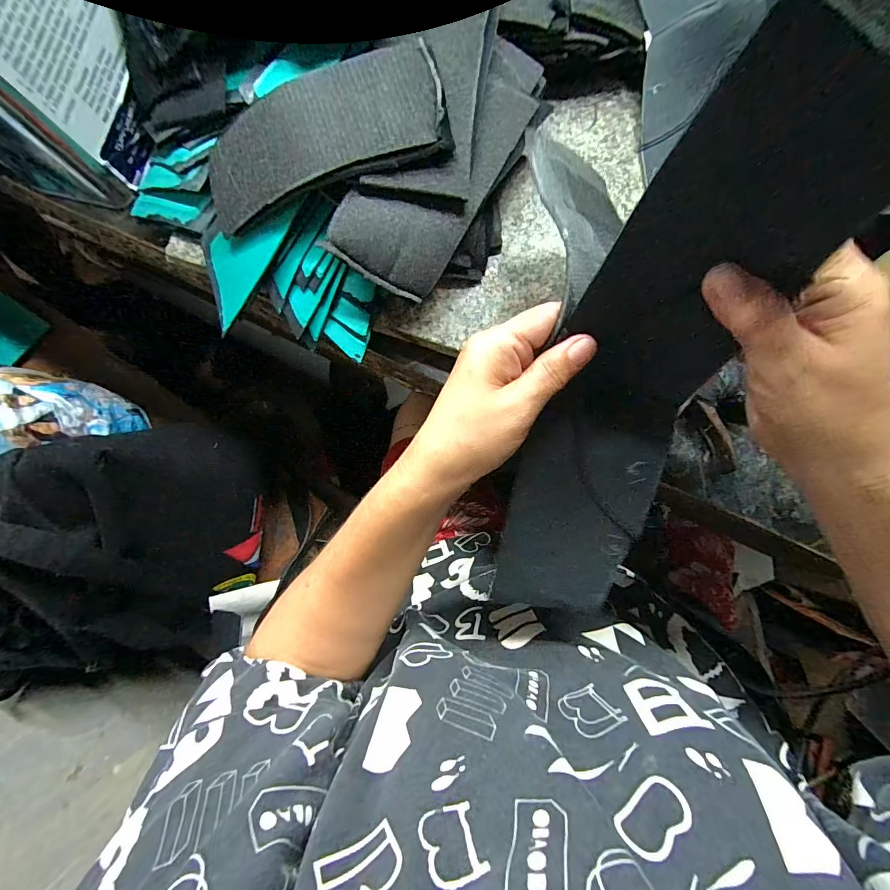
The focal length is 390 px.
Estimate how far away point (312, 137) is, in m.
0.261
